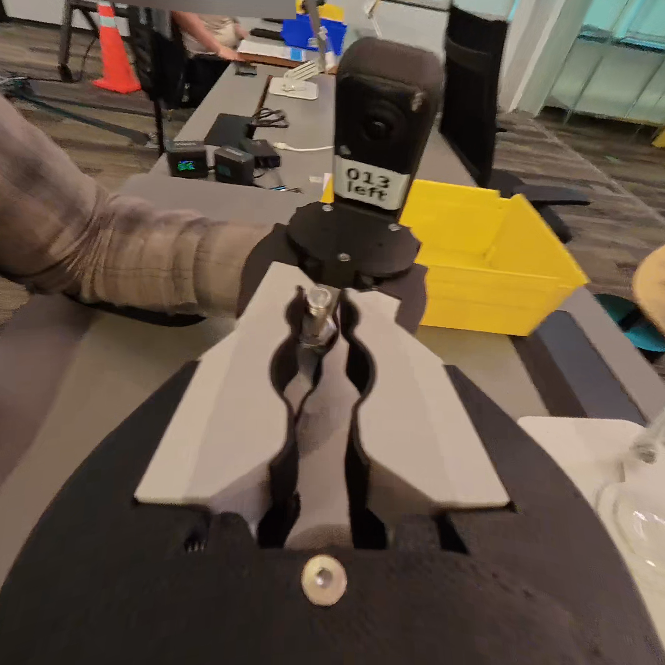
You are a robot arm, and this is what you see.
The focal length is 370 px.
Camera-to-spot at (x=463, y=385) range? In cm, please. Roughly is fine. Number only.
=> 9
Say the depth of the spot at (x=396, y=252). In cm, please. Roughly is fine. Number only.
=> 20
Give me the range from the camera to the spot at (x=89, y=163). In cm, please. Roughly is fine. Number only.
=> 211
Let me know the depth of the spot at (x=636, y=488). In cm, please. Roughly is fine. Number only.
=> 35
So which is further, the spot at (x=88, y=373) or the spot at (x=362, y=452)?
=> spot at (x=88, y=373)
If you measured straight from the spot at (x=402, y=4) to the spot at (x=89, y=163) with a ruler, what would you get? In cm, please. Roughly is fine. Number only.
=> 391
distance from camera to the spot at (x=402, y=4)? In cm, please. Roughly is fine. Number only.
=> 402
